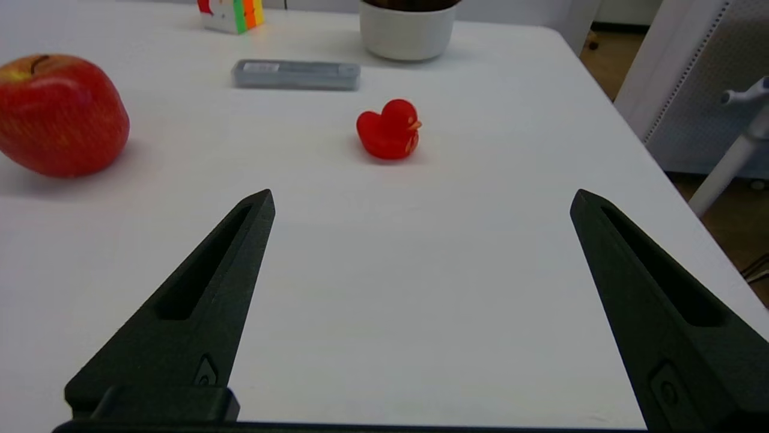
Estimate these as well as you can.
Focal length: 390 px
If image x increased to the left instead, would the x of the apple minus the x of the red duck be negative or positive?
positive
If this image were shown on a transparent display and viewed from its front, is the red duck to the left or right of the apple?
right
